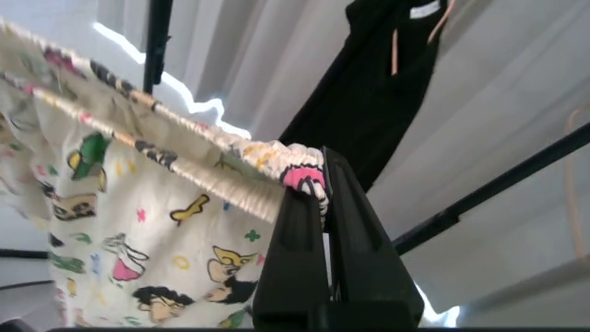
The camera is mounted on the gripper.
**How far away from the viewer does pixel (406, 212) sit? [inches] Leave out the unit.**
43.9

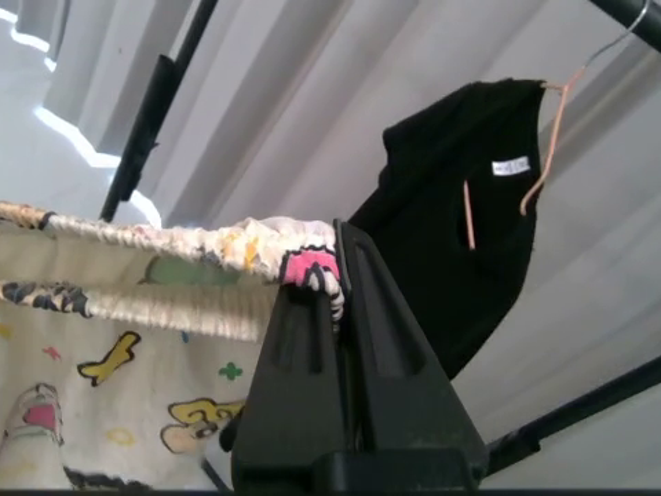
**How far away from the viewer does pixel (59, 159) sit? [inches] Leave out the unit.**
53.0

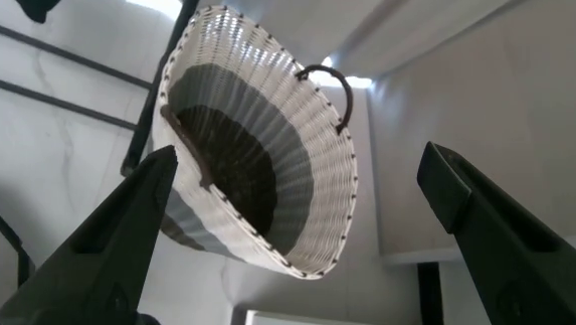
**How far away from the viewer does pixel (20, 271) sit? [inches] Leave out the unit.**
26.5

